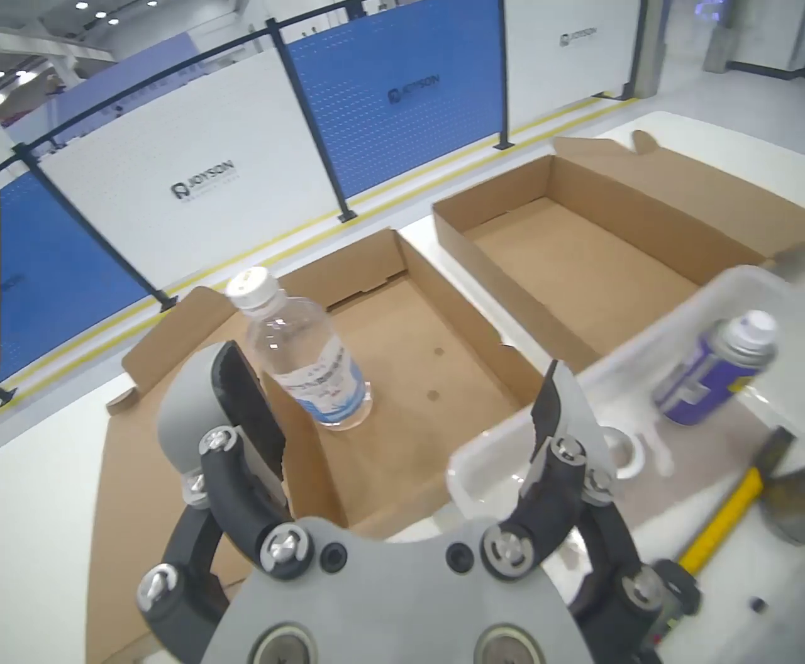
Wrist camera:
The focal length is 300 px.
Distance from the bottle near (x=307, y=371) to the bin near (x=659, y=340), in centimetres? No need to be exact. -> 26 cm.
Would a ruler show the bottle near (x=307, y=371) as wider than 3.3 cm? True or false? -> True.
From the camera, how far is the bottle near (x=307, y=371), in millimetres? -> 233 mm.
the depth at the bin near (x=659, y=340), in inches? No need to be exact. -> 8 in.
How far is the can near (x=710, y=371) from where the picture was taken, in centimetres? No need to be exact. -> 20 cm.
